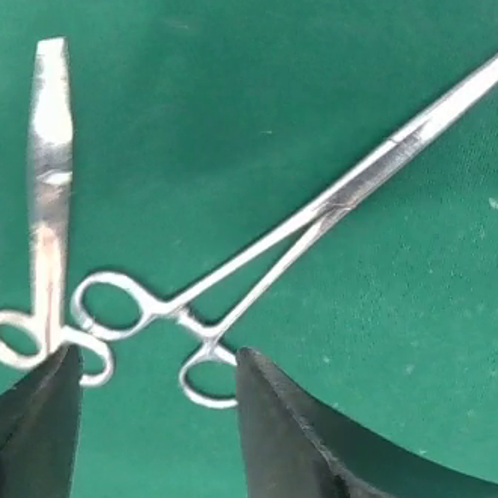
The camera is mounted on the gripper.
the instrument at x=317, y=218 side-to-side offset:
0.05 meters right
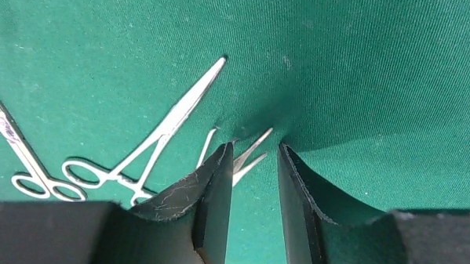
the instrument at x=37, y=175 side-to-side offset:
0.15 meters left
